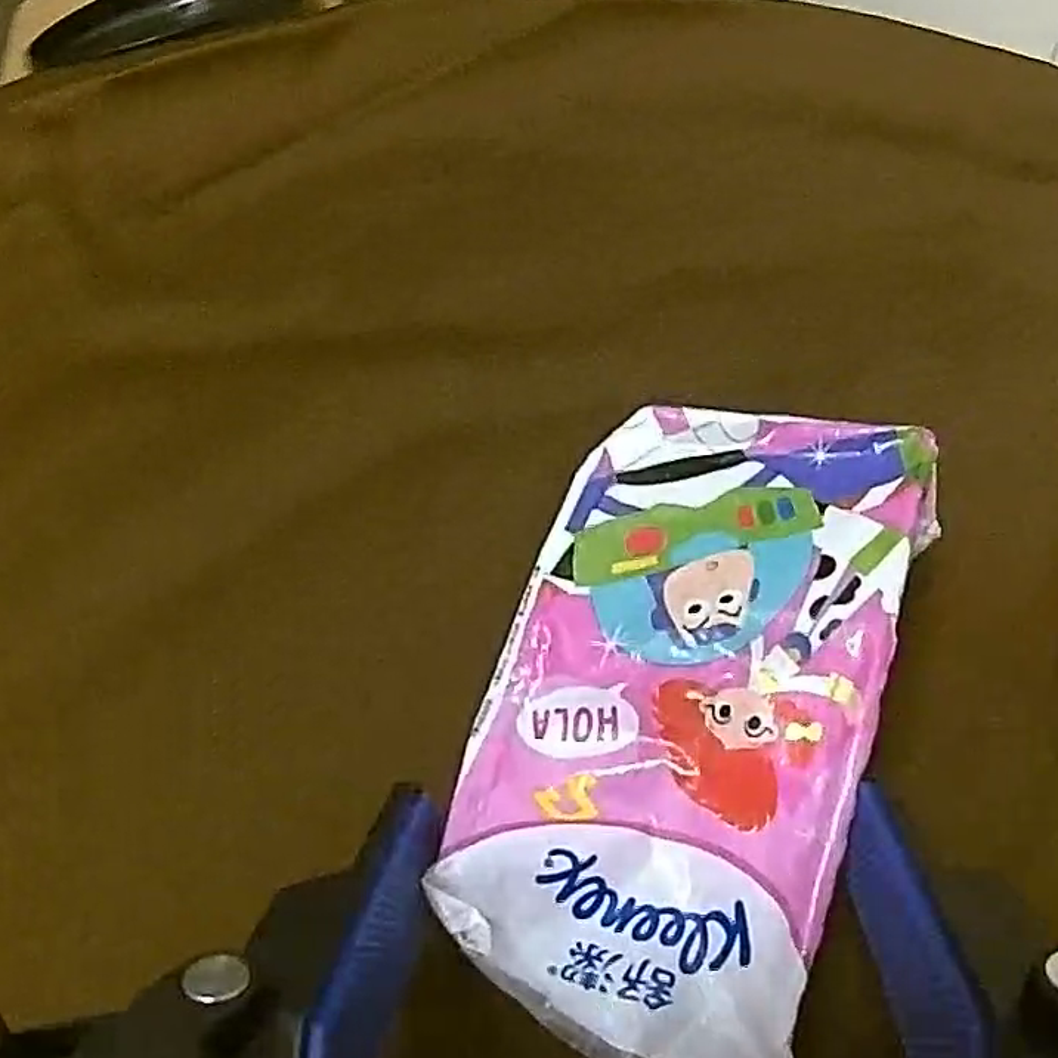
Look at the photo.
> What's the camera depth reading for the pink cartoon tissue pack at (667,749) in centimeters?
About 12.0 cm.
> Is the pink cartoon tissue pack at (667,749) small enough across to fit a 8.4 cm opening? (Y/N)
Y.
